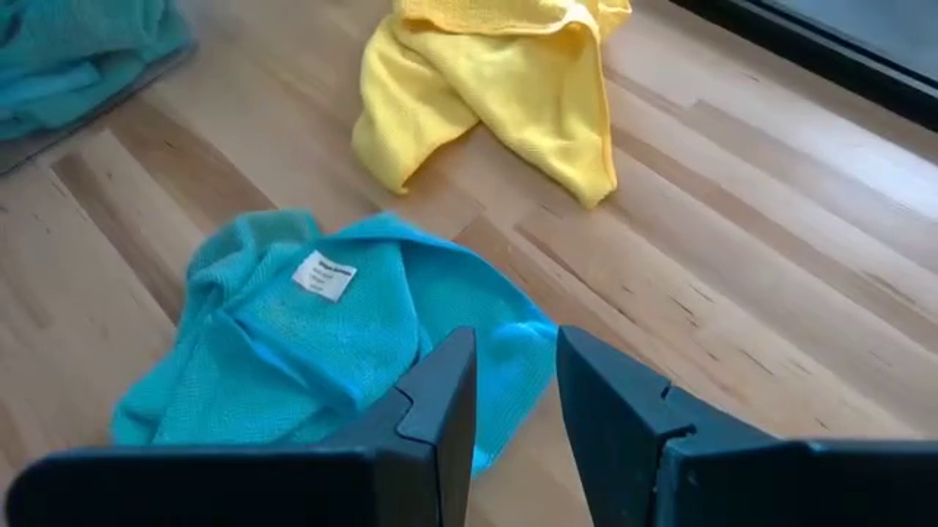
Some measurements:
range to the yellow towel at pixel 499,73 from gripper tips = 250 mm
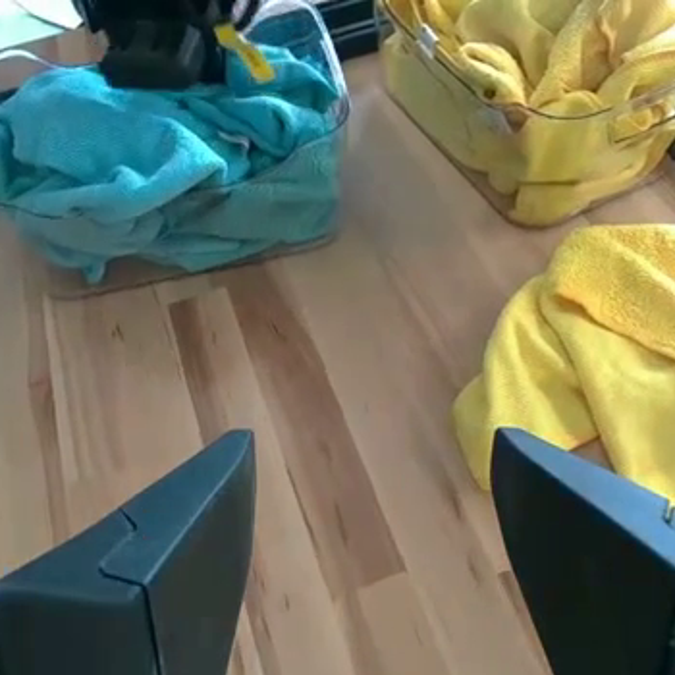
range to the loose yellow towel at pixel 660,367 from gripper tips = 317 mm
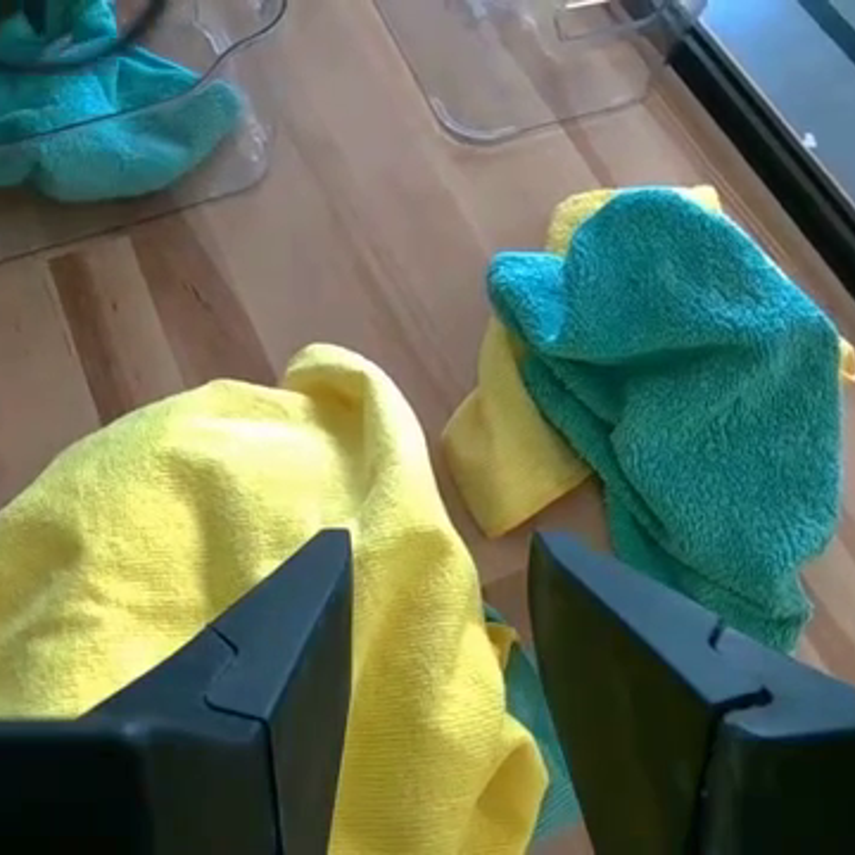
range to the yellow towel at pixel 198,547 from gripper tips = 193 mm
